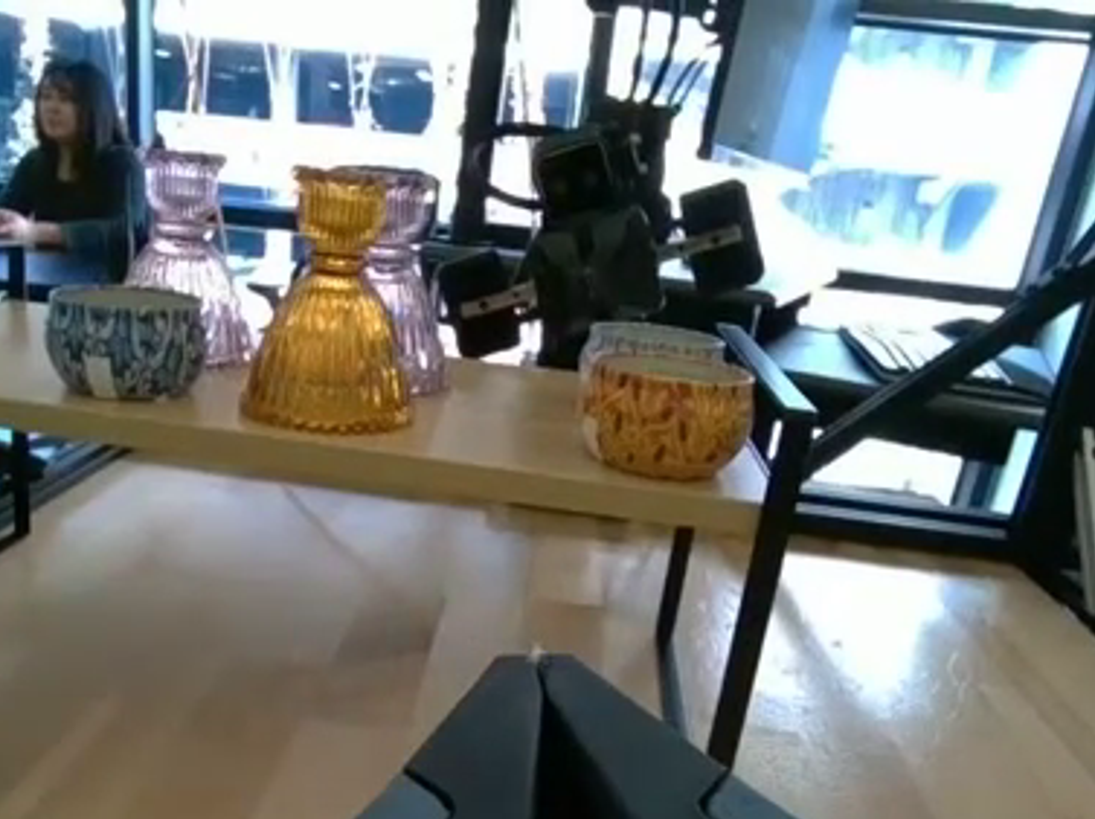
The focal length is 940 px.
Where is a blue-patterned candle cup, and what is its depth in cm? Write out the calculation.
Position in the image: (126, 332)
Edges: (47, 344), (204, 344)
Size in the image = 204 - 47 = 157 px
Actual size ≈ 5.8 cm
Depth = focal length · actual size / size in the image = 940 · 5.8 / 157 = 34.7 cm
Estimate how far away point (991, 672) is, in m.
0.547
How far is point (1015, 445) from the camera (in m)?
0.976
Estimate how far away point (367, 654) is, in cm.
48.9
